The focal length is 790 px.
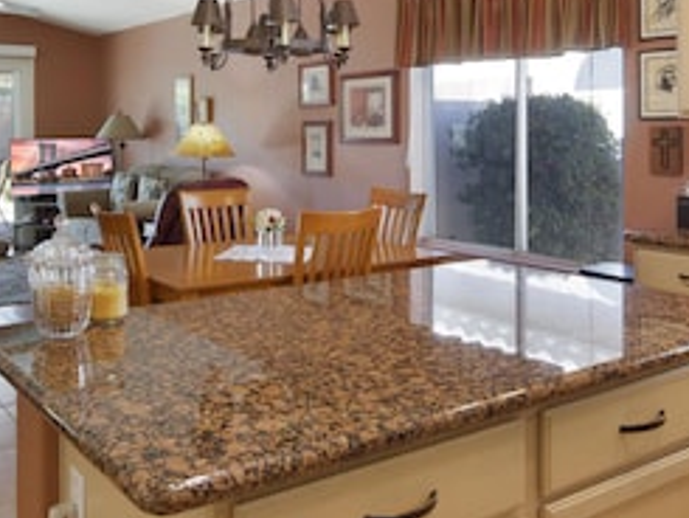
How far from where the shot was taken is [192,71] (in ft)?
24.1

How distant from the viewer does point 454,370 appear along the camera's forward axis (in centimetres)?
130

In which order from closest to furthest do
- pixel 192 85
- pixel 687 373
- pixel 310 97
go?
pixel 687 373
pixel 310 97
pixel 192 85

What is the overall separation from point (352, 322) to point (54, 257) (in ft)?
1.95

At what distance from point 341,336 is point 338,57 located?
6.02ft

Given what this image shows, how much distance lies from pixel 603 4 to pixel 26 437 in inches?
126

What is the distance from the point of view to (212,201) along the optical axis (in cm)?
401

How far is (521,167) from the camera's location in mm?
4430

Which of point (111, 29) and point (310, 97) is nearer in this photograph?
point (310, 97)

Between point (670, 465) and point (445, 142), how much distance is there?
350cm

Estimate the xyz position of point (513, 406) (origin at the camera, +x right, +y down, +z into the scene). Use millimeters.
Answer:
(235, 198, 1189)

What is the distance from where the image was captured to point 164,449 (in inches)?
38.6

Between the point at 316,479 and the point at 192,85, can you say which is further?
the point at 192,85

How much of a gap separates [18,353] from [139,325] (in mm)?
266

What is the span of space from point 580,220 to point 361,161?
1656 millimetres

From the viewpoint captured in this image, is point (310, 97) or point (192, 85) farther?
point (192, 85)

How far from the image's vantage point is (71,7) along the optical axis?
25.7 feet

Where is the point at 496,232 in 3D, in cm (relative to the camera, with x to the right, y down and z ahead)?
(86, -18, 464)

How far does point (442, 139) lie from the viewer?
487cm

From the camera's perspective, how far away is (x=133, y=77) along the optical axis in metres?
8.54

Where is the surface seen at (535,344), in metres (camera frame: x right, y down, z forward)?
(0.33, 0.14, 1.46)

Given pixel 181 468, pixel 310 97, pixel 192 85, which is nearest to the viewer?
pixel 181 468

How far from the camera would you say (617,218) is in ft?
13.0
